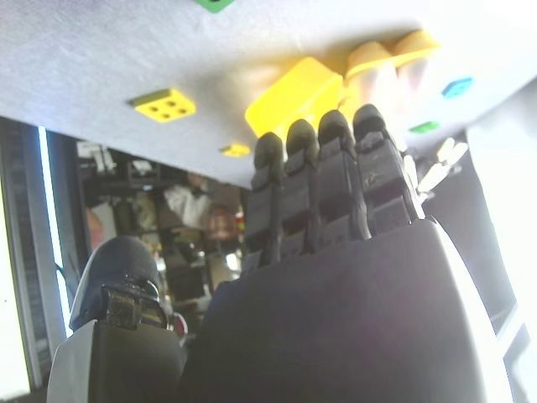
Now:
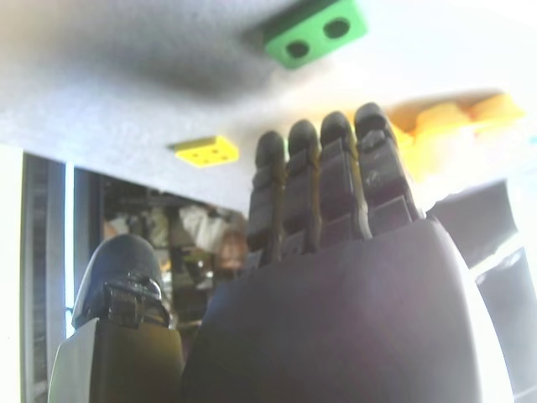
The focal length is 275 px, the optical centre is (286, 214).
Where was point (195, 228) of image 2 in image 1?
[180, 207]
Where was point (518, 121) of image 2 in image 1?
[433, 52]
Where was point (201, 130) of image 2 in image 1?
[154, 82]
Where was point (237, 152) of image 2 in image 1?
[194, 104]
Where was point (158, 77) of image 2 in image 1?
[103, 28]
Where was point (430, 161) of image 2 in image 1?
[362, 97]
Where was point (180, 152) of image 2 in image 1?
[140, 106]
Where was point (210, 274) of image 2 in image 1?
[201, 253]
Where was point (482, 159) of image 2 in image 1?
[407, 91]
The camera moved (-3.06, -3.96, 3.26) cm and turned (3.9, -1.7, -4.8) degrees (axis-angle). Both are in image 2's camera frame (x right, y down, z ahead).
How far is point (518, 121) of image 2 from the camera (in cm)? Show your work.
Same point in image 1: (433, 52)
Lens distortion: small
With the camera's turn undone = (433, 52) rotated by (-3.9, 1.7, 4.8) degrees = (450, 87)
Parallax in x = 450 − 518 = -68 px
Pixels from centre = 450 − 286 = 164 px
Depth = (focal length × move right − pixels from centre × move ahead) ÷ parallax = (275 × (-3.06) − 164 × 3.26) ÷ (-68) = (-841.5 − 534.64) ÷ (-68) = -1376.14 ÷ (-68) = 20.2 cm
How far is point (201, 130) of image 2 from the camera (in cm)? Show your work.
Same point in image 1: (154, 82)
Lens distortion: small
With the camera's turn undone = (154, 82) rotated by (-3.9, 1.7, 4.8) degrees = (178, 96)
Parallax in y = 96 − 130 = -34 px
Pixels from centre = 96 − 214 = -118 px
Depth = (focal length × move down − pixels from centre × move ahead) ÷ parallax = (275 × (-3.96) − (-118) × 3.26) ÷ (-34) = (-1089 − (-384.68)) ÷ (-34) = -704.32 ÷ (-34) = 20.7 cm
